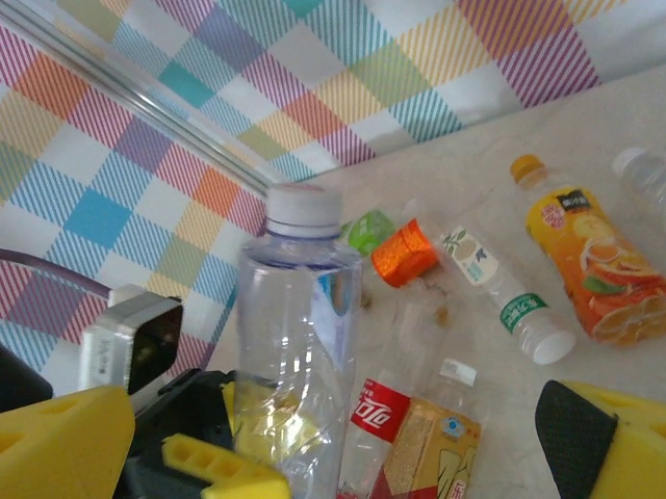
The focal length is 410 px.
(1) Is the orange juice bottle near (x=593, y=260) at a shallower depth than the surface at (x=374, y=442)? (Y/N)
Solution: Y
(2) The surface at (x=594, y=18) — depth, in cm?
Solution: 40.3
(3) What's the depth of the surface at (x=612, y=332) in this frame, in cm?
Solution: 29.6
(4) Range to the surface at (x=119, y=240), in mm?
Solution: 777
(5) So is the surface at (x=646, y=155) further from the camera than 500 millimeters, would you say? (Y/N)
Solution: N
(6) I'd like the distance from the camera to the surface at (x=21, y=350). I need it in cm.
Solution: 67.0
